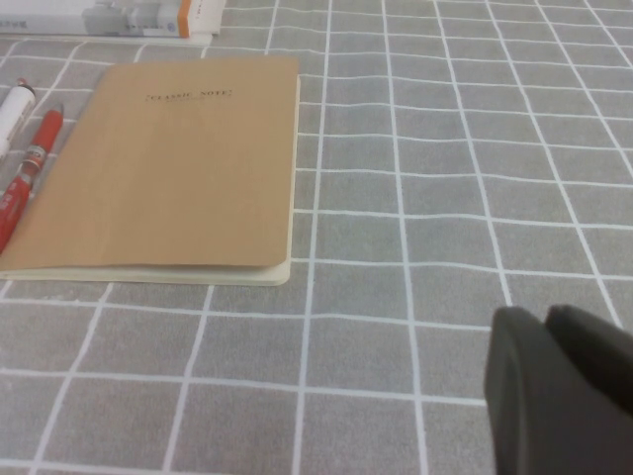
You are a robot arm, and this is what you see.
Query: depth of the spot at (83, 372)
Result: 25 centimeters.
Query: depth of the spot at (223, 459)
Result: 22 centimeters.
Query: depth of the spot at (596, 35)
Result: 50 centimeters.
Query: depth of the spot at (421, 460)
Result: 22 centimeters.
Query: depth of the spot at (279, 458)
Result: 22 centimeters.
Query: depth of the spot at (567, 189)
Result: 35 centimeters.
